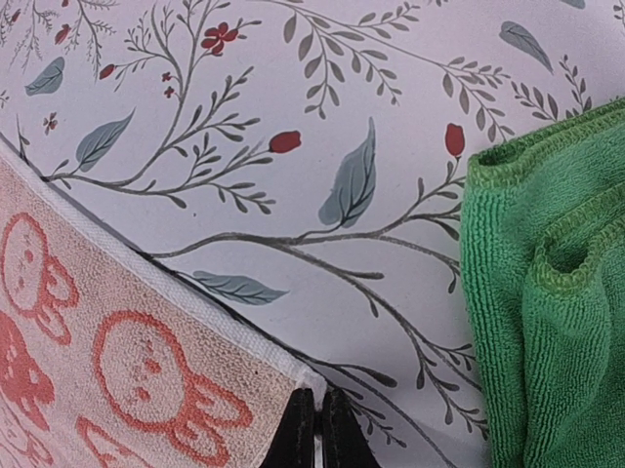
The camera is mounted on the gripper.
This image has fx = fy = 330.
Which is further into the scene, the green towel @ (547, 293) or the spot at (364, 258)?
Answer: spot at (364, 258)
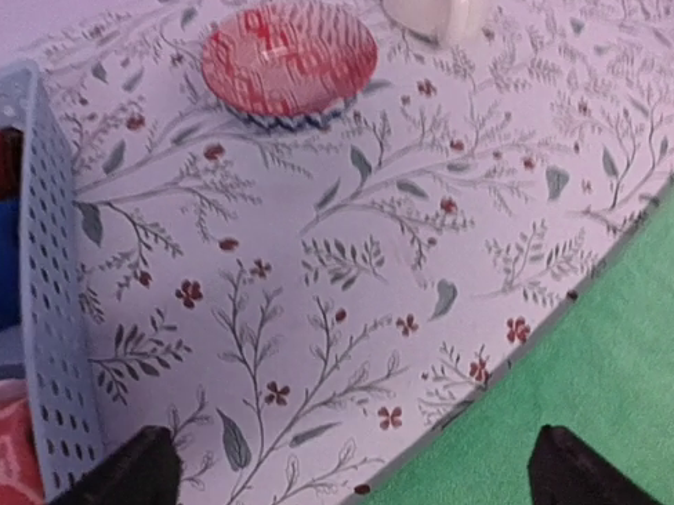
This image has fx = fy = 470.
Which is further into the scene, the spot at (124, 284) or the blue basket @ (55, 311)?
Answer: spot at (124, 284)
